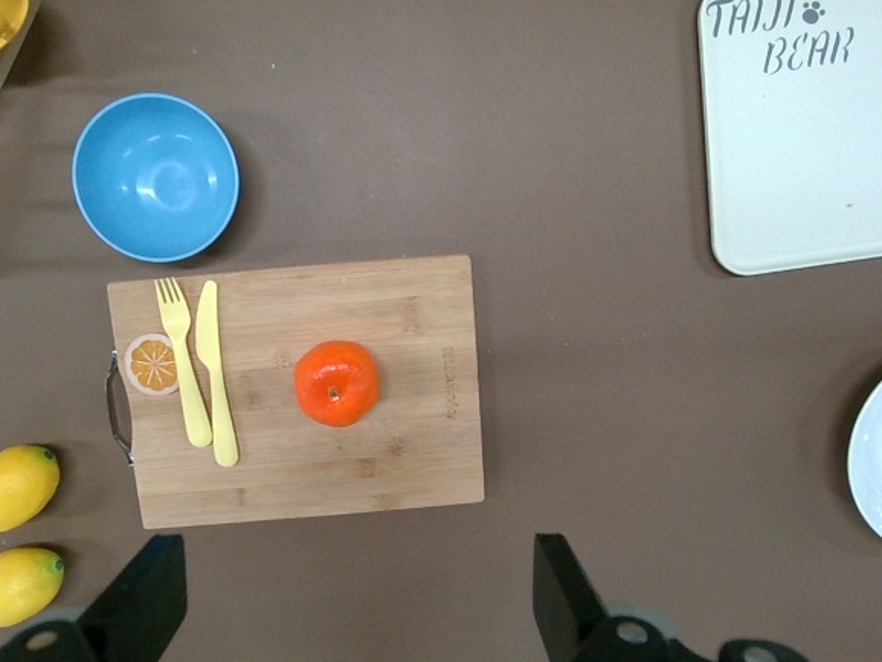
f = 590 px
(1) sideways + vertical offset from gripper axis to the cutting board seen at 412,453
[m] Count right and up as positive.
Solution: [0.023, -0.095]
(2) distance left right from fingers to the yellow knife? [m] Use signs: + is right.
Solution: -0.163
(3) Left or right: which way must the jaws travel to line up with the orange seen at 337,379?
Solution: left
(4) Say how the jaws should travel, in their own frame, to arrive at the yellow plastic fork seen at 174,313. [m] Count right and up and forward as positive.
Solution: [-0.192, 0.039, 0.371]
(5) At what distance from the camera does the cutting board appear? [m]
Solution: 0.561
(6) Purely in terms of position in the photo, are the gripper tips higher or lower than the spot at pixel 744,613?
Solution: higher
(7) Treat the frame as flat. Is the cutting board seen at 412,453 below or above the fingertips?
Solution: above
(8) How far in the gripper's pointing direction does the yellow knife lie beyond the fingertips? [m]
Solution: 0.375
